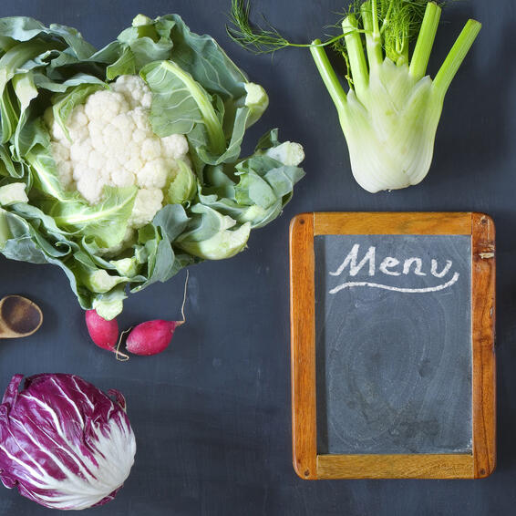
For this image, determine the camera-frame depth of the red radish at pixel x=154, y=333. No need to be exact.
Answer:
95 cm.
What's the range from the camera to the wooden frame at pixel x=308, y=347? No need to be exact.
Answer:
96 cm.
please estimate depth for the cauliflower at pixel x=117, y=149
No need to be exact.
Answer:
85 cm.
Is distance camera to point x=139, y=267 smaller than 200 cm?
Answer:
Yes.
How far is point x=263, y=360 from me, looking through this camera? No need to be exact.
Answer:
98 cm.
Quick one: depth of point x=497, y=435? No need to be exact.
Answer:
99 cm.
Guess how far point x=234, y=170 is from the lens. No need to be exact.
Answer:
91 cm.
